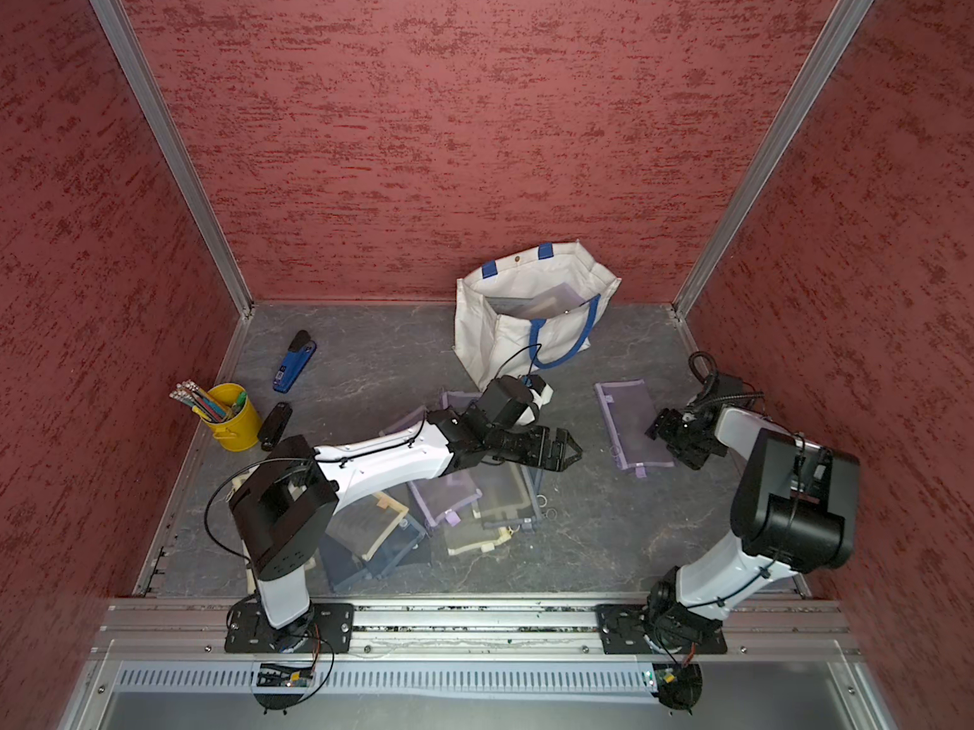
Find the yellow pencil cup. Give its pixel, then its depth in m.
(240, 432), 0.903 m
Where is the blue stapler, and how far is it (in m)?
(303, 347), 1.114 m
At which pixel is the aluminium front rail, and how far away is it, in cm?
(480, 632), 76.3 cm
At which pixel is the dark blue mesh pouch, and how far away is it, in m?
(344, 569), 0.803 m
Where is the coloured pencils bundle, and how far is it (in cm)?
(198, 399), 85.3 cm
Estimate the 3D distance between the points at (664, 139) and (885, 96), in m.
0.320
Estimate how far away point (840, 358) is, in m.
0.776
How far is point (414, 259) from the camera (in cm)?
114.2
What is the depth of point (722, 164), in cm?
96.2
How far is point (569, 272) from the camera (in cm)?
108.4
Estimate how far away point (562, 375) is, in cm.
108.3
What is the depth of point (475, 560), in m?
0.829
